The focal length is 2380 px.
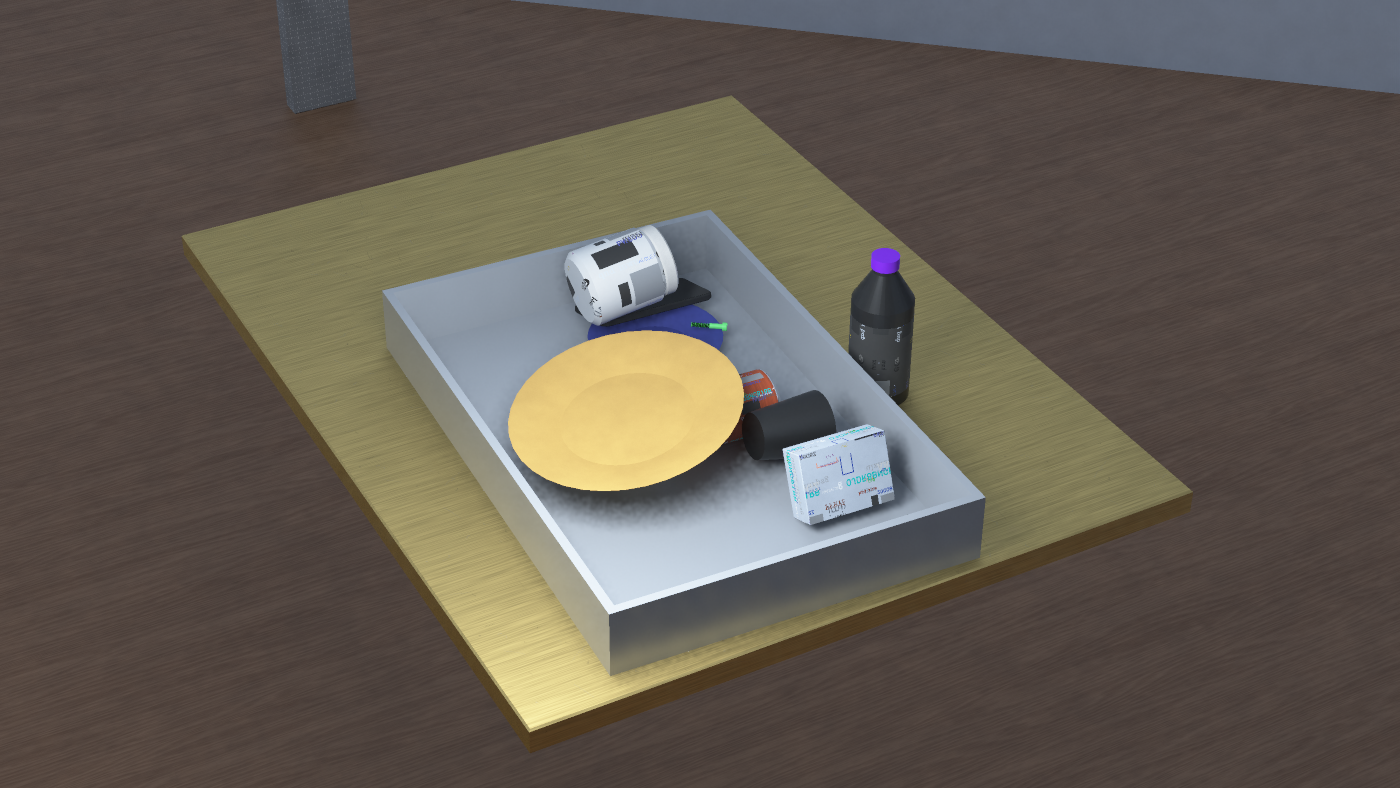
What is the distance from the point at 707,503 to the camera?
7.901ft

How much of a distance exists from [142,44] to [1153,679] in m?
2.703

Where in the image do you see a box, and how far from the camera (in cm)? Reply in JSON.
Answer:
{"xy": [838, 474], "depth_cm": 236.2}

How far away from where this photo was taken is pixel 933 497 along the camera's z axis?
93.84 inches

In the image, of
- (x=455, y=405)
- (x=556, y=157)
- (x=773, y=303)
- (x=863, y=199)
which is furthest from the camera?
(x=863, y=199)

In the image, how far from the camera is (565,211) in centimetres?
288.0

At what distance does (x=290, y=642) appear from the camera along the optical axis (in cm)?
349.2

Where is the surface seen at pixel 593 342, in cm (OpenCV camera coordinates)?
(-11.2, -5.4, 250.0)

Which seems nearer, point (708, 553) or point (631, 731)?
point (708, 553)

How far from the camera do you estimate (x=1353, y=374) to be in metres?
4.076

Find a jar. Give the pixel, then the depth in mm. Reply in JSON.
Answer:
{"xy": [621, 274], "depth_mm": 2549}

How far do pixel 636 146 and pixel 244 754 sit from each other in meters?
1.024

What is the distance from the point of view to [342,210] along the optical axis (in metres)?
2.879

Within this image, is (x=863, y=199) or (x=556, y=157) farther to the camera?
(x=863, y=199)

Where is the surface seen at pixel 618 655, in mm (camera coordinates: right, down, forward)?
(-75, 241, 2190)

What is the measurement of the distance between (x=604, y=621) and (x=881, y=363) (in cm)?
50.2

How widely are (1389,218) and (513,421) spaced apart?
258.4cm

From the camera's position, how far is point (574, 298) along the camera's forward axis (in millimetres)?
2609

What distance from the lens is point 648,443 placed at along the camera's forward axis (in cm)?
238.9
